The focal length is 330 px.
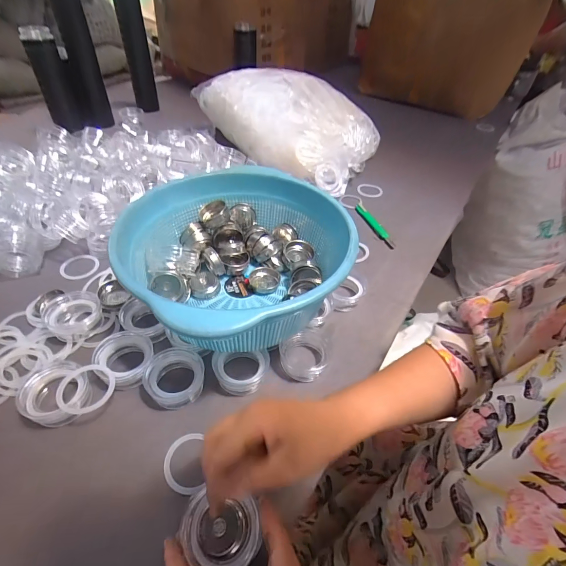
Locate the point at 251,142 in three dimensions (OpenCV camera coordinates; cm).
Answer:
(-7.5, -33.1, 79.9)

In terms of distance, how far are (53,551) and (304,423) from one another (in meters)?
0.26

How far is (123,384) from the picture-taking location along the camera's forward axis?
0.39 m

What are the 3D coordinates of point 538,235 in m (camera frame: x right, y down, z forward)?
(1.003, -0.185, 1.336)

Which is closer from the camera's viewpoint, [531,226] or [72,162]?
[72,162]

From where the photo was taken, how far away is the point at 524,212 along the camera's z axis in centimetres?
129.7

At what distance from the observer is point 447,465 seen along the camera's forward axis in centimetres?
26.9

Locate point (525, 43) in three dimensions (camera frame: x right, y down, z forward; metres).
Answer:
(0.833, -0.823, 1.191)

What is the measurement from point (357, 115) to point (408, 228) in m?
0.32

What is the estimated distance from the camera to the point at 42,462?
0.33 meters

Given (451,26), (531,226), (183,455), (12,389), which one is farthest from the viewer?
(531,226)

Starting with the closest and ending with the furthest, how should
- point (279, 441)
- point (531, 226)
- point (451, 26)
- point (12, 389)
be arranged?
point (279, 441) < point (12, 389) < point (451, 26) < point (531, 226)

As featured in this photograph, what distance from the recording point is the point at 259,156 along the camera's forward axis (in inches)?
31.38

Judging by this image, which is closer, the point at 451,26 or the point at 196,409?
the point at 196,409

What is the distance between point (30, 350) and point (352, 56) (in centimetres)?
210.3

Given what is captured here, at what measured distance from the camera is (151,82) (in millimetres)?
1096

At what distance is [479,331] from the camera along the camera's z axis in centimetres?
31.0

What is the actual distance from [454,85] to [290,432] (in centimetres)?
144.0

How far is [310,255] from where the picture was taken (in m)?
0.50

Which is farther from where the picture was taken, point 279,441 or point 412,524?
point 412,524

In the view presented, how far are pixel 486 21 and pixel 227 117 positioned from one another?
0.99 metres

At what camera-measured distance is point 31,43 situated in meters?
0.78

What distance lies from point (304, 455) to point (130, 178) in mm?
592
